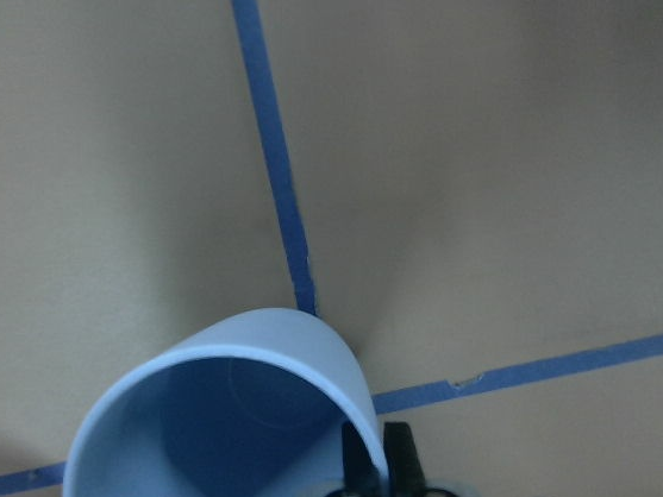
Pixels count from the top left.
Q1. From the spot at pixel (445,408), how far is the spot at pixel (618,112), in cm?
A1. 17.0 centimeters

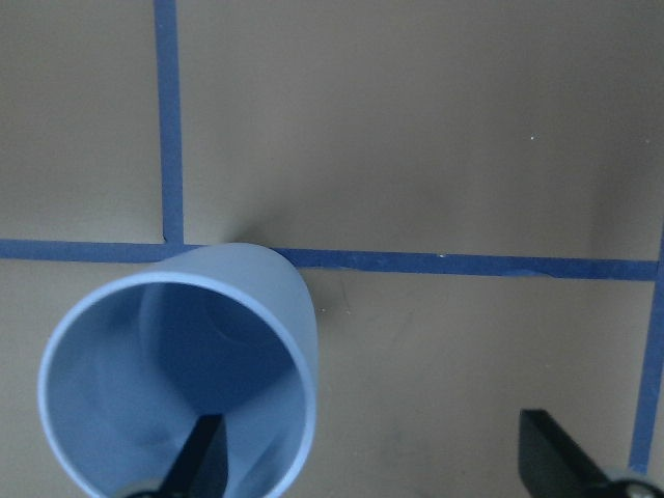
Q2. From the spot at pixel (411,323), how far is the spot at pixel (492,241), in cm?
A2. 5.5 centimeters

